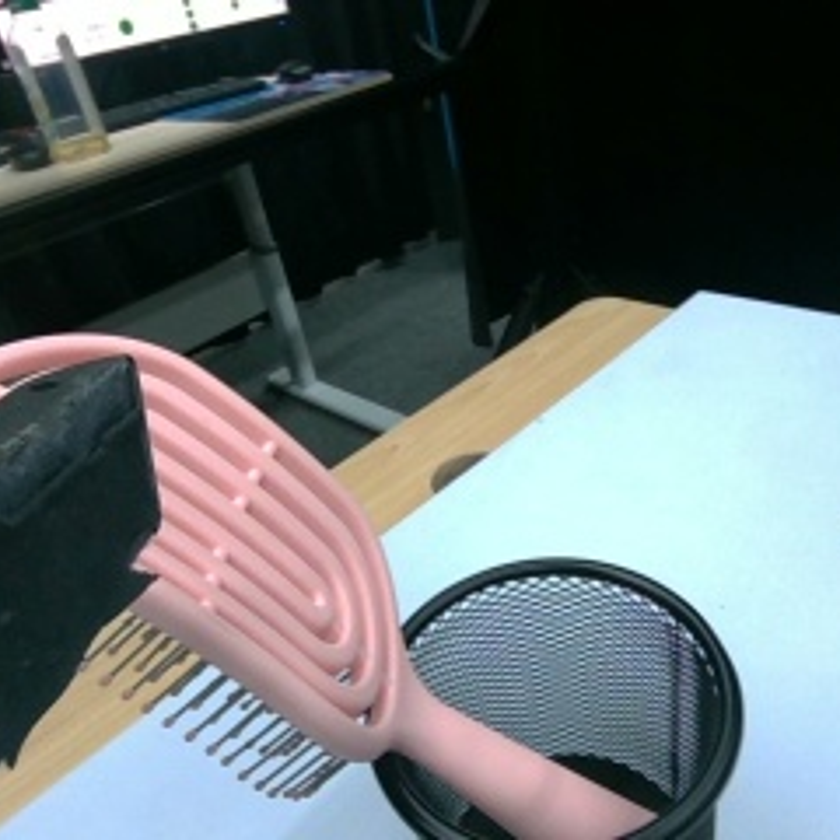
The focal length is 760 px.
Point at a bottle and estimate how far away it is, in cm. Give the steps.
Position in the image: (54, 113)
Endpoints: (25, 89), (77, 68)
Span in pixels = sqrt((77 - 25)**2 + (89 - 68)**2) = 56 px
Actual span ~ 7.6 cm
Distance from the camera = focal length * actual span / span in pixels = 760 * 7.6 / 56 = 103.1 cm
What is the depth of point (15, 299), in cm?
159.2
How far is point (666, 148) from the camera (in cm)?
132.4
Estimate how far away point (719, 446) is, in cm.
41.6
